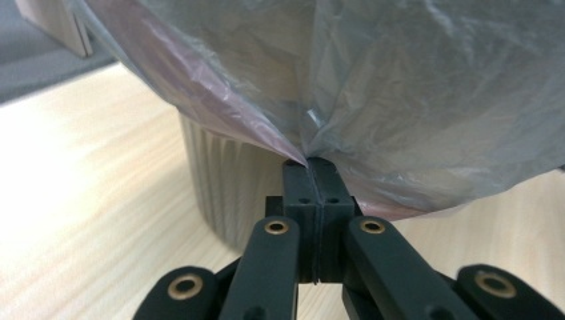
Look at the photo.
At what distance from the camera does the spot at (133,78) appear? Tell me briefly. Roughly 370 millimetres.
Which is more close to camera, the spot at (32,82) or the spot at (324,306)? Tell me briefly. The spot at (324,306) is in front.
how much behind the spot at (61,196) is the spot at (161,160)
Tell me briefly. 44 millimetres behind.
